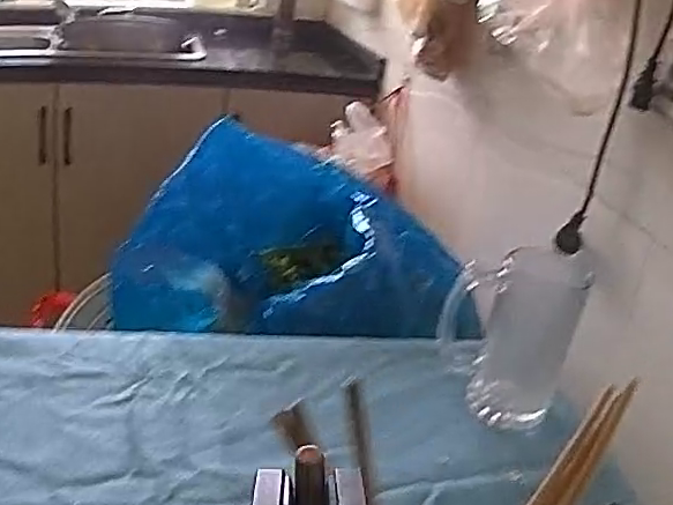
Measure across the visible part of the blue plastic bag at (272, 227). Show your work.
Actual size ~ 38.6 cm
Edges: (135, 222), (430, 233)
Size in the image = sqrt((430 - 135)**2 + (233 - 222)**2) = 295 px
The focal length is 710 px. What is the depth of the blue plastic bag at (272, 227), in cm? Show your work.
Distance from the camera = focal length * actual size / size in the image = 710 * 38.6 / 295 = 92.9 cm
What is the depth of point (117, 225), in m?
1.581
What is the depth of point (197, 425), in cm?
57.5
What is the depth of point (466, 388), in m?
0.683
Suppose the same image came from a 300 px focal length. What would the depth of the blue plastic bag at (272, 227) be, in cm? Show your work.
Distance from the camera = focal length * actual size / size in the image = 300 * 38.6 / 295 = 39.3 cm
